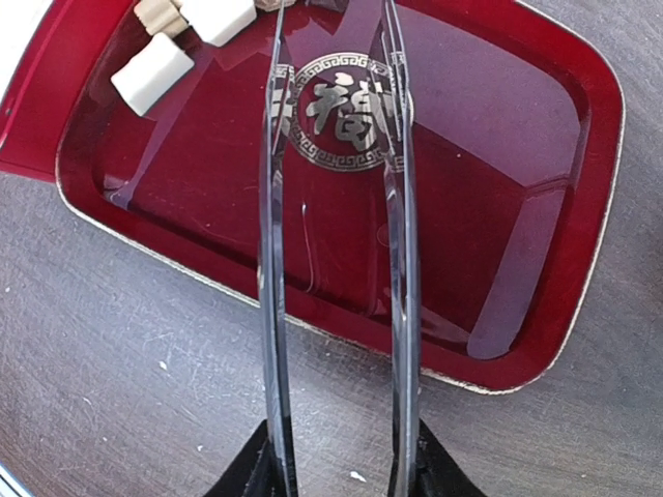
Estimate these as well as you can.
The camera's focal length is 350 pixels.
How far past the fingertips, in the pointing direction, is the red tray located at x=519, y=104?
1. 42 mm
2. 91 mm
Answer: 2
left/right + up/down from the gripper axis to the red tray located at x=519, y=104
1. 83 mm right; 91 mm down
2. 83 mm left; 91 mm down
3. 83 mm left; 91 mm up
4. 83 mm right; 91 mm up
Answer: 4
